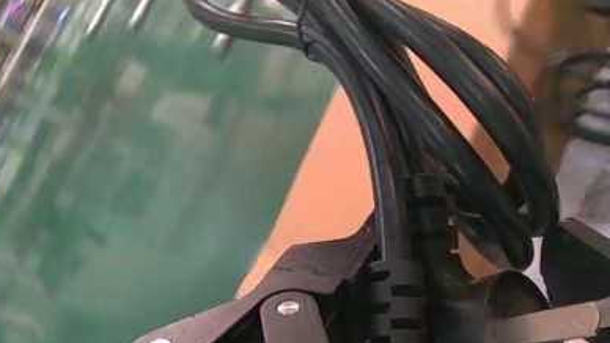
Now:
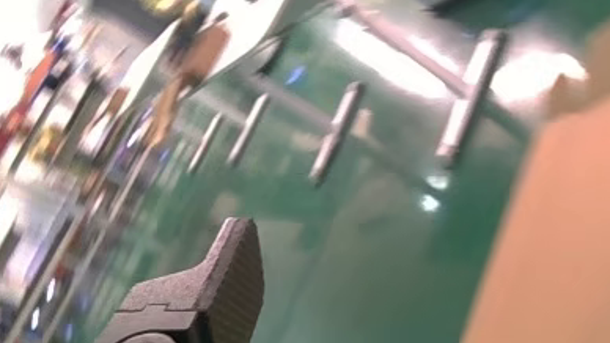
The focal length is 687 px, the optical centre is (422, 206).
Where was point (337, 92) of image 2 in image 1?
out of view
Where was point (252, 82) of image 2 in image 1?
out of view
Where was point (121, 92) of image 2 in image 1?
out of view
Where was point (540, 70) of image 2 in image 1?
out of view
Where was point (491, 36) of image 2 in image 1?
out of view
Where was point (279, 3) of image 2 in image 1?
out of view
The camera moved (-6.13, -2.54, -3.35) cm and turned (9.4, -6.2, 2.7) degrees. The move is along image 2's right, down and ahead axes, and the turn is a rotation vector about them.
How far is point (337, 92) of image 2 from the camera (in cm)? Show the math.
In image 1: out of view, so can't triangulate
Estimated depth ~ 321.2 cm
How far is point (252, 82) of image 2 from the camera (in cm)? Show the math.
In image 1: out of view, so can't triangulate
Estimated depth ~ 424.3 cm
